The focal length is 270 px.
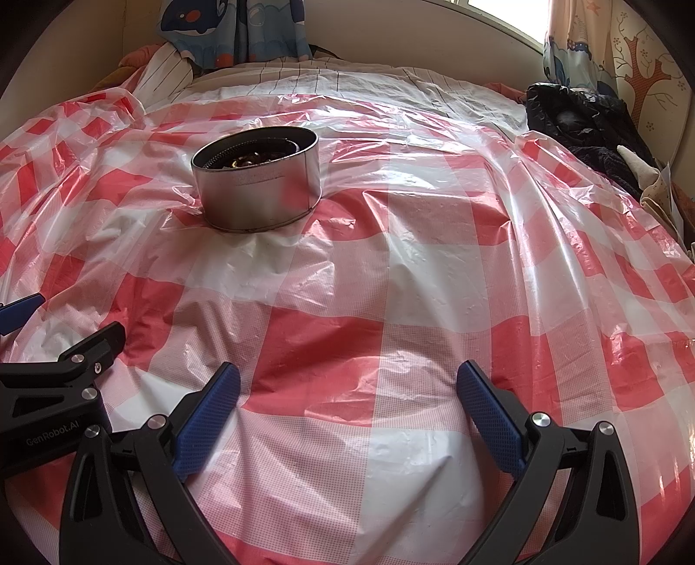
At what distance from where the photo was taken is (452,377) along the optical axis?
0.331 feet

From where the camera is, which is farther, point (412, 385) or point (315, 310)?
point (315, 310)

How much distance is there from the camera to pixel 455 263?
0.453 ft

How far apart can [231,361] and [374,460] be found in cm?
7.2

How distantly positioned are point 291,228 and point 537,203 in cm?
20.4

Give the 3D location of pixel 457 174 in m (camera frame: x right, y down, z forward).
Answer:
(0.091, -0.098, 0.198)

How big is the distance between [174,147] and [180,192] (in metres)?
0.080

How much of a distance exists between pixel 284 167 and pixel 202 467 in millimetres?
161

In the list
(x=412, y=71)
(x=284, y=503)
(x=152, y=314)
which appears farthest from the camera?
(x=412, y=71)

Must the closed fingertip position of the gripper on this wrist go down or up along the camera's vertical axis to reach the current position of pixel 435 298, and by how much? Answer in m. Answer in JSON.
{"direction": "up", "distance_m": 0.033}

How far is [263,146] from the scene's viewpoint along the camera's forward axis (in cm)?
19.1

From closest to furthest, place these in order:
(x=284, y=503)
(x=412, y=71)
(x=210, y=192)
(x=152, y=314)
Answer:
(x=284, y=503) → (x=152, y=314) → (x=210, y=192) → (x=412, y=71)

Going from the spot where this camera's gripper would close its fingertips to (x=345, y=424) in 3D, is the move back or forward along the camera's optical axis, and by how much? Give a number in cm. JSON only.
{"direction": "back", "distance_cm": 3.9}

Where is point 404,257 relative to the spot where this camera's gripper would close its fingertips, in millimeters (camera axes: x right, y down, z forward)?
(28, -54, 12)

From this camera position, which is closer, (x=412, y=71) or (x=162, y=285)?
(x=162, y=285)

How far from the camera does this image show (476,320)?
0.380 ft

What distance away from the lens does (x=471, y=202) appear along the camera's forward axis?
16.1 cm

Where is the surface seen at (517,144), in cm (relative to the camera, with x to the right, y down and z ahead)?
(32.7, -28.5, 38.4)

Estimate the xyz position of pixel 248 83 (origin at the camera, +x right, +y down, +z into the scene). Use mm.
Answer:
(-275, -567, 528)

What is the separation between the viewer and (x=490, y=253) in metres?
0.136

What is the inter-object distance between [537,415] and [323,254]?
130mm

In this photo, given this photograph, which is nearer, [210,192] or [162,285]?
[162,285]

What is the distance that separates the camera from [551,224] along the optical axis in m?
0.156

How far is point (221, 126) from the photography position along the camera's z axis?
25.3cm

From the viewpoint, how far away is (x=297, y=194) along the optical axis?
0.170m

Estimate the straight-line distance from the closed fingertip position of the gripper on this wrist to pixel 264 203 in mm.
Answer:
111

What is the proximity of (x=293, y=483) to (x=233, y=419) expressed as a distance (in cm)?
3.5
